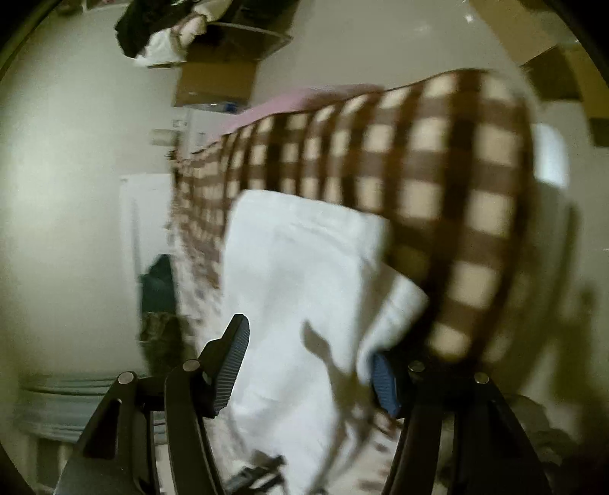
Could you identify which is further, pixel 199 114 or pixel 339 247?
pixel 199 114

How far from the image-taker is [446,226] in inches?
3.05

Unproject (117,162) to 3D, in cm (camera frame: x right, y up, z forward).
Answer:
(-140.5, 70.5, 122.1)

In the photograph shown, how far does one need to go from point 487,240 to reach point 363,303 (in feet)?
0.188

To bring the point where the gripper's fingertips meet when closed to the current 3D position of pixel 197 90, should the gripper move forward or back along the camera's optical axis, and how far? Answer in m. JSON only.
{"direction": "forward", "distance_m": 0.979}

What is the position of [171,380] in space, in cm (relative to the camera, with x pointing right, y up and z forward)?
(-4.7, -4.4, 6.5)

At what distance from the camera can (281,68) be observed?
87.1cm

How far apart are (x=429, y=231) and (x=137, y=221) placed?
1.891 m

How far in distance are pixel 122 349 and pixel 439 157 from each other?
7.885 feet

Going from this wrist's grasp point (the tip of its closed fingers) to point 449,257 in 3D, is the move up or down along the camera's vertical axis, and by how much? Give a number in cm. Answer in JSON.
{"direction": "up", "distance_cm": 3.6}

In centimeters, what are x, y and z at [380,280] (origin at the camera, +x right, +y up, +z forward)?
(3.2, -1.0, 9.4)

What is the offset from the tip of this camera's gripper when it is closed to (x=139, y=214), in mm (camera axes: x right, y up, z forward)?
(-1241, 353, 1289)

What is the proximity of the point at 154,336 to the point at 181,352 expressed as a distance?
97 millimetres

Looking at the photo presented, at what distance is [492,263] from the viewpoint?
6.3 cm

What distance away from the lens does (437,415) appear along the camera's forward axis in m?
0.049

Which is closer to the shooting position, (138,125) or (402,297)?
(402,297)

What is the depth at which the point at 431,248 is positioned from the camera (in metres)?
0.083

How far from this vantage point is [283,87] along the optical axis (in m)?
0.867

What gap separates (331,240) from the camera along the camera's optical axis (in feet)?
0.365

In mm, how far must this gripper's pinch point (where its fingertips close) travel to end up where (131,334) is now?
2183

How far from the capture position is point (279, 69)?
882 mm

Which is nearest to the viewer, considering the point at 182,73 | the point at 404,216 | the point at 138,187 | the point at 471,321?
the point at 471,321

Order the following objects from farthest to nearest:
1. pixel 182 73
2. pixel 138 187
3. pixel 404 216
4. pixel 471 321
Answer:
pixel 138 187, pixel 182 73, pixel 404 216, pixel 471 321

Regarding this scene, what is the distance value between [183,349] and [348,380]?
0.651 metres

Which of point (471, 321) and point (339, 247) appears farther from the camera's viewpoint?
point (339, 247)

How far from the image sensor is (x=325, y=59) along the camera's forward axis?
62.9cm

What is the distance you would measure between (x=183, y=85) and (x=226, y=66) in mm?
333
